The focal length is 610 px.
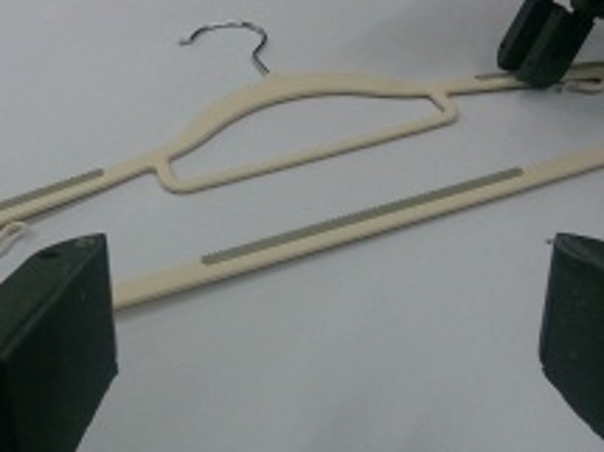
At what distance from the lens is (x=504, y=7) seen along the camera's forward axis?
1.338 feet

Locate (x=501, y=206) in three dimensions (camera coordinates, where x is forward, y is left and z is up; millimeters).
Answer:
(267, -86, 9)

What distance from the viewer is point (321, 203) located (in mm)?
269

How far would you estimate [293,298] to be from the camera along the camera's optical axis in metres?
0.231

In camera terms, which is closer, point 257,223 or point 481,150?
point 257,223

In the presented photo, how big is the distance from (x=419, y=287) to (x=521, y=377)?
0.159 feet

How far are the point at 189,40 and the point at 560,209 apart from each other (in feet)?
0.783

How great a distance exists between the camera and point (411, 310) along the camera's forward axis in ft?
0.746

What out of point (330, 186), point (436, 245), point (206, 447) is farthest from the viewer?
point (330, 186)

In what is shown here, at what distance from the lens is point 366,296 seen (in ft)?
0.760

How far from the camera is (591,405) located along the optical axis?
0.091 m

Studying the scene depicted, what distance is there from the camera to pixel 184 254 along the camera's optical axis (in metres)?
0.247

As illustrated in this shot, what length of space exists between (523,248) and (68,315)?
0.208 meters

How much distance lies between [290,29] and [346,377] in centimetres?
25.3

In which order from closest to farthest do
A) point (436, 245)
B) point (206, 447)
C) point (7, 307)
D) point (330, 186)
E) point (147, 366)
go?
1. point (7, 307)
2. point (206, 447)
3. point (147, 366)
4. point (436, 245)
5. point (330, 186)

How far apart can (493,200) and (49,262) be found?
8.63 inches

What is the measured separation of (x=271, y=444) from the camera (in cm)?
18.9

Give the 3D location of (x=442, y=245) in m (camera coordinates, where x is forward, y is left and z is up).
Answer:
(0.251, -0.057, -0.008)

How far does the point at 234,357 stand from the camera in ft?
0.696

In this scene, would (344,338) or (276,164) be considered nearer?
(344,338)

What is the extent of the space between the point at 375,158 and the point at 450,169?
35 millimetres

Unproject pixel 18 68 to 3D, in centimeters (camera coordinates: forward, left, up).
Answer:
(35.4, 16.8, 9.3)

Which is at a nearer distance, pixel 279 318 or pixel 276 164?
pixel 279 318
